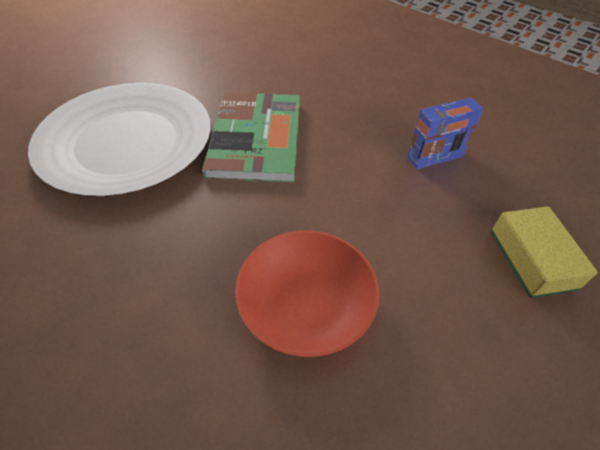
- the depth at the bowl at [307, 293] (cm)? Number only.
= 45.1
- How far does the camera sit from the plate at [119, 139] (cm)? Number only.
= 60.6
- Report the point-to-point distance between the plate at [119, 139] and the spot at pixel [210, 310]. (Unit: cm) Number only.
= 32.1
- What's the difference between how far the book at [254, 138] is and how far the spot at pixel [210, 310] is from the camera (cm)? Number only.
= 15.3
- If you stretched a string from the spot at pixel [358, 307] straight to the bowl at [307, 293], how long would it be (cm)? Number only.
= 5.8
